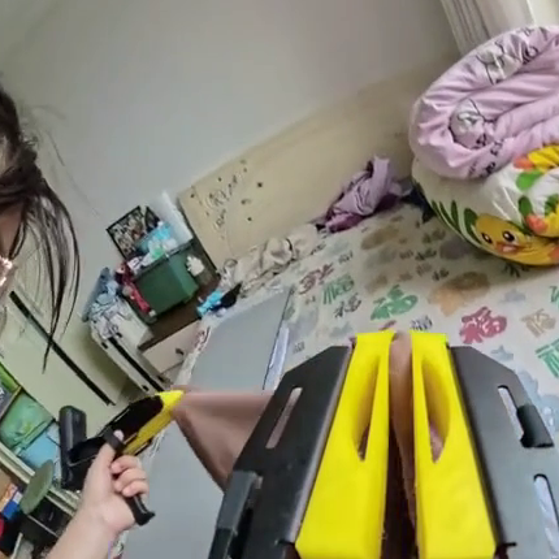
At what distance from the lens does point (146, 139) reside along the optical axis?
2.96 metres

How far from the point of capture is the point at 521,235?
94.0 centimetres

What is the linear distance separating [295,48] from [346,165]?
0.96 metres

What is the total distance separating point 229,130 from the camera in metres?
2.79

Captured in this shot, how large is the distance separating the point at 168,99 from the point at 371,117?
1582mm

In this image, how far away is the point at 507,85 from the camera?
884mm

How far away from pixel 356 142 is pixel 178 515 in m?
2.45

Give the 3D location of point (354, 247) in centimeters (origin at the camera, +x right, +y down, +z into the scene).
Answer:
(41.4, -18.6, 207.4)

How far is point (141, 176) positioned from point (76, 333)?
5.174 ft

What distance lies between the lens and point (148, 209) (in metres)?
3.08

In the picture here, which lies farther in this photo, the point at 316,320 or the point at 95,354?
the point at 95,354

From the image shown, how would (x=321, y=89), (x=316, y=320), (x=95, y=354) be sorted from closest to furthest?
(x=316, y=320), (x=321, y=89), (x=95, y=354)

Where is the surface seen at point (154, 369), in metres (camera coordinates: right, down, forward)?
(-1.059, 0.690, 2.981)

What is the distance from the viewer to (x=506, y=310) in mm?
968

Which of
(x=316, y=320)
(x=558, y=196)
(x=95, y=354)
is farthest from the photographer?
(x=95, y=354)

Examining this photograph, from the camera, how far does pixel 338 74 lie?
8.103 ft

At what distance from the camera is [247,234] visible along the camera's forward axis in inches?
115.21

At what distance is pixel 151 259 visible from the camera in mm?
2879

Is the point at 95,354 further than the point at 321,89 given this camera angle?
Yes

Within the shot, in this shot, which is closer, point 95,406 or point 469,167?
point 469,167

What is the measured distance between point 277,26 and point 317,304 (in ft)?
6.90

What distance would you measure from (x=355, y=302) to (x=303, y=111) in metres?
1.71

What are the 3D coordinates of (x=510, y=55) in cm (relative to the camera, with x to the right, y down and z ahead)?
(59.7, -69.3, 83.4)
